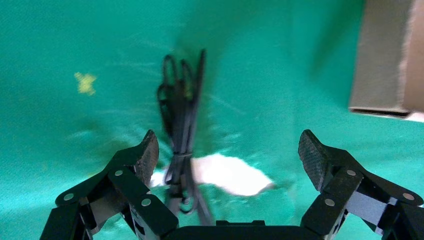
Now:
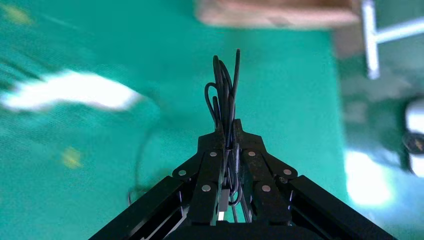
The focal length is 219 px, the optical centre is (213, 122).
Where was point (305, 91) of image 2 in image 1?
out of view
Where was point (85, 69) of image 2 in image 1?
[227, 151]
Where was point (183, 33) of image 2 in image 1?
[329, 121]
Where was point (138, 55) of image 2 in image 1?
[280, 142]
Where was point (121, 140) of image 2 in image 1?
hidden
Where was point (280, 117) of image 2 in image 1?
hidden
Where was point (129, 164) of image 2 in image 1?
out of view
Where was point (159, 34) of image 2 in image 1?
[306, 120]
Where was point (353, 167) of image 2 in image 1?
out of view
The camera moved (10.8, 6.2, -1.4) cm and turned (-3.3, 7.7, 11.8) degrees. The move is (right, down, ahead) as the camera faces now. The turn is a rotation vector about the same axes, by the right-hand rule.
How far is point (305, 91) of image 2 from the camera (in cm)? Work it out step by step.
Same point in image 1: out of view, so can't triangulate
Depth ≈ 29.7 cm
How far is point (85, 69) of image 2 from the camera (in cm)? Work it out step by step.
Same point in image 1: (227, 151)
Lens distortion: small
With the camera's turn undone = (227, 151) rotated by (3.3, -7.7, -11.8) degrees = (202, 138)
Shift in x = 202 - 85 = 117 px
Pixels from centre = 202 - 213 = -11 px
Depth = (focal length * move right - pixels from centre * move ahead) / shift = (219 * 10.8 - (-11) * (-1.4)) / 117 = (2365.2 - 15.4) / 117 = 2349.8 / 117 = 20.1 cm
